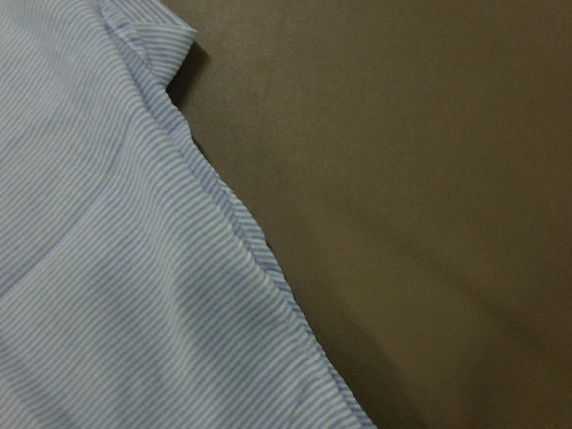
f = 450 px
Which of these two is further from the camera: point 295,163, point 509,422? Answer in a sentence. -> From the camera's viewpoint, the farther of point 295,163 and point 509,422 is point 295,163.
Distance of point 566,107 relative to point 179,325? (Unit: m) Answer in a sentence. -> The actual distance between point 179,325 and point 566,107 is close to 0.17m.
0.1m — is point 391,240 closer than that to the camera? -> no
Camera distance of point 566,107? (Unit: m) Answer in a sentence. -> The camera depth at point 566,107 is 0.17m.
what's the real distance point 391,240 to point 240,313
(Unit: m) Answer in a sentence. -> As the crow flies, point 391,240 to point 240,313 is 0.06m.
